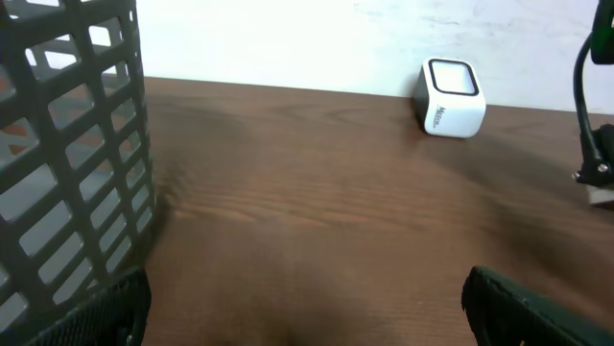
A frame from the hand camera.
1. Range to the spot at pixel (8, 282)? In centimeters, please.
13.1 centimeters
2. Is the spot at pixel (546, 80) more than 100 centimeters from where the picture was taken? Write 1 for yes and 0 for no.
0
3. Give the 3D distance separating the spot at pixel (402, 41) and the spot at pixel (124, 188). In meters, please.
0.500 meters
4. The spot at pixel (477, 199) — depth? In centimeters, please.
37.8 centimeters
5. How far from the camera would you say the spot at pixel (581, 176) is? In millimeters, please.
226 millimeters
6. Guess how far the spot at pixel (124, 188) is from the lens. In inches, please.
8.1 inches
